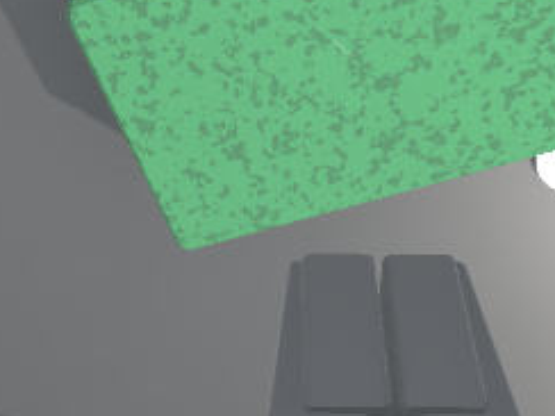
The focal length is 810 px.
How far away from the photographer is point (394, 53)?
0.151 metres

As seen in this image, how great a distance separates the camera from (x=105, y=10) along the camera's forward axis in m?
0.144

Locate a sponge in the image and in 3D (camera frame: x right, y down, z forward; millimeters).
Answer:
[342,37], at (12, -30, 149)

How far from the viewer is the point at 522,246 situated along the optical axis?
0.218 meters

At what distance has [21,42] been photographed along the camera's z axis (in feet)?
0.592
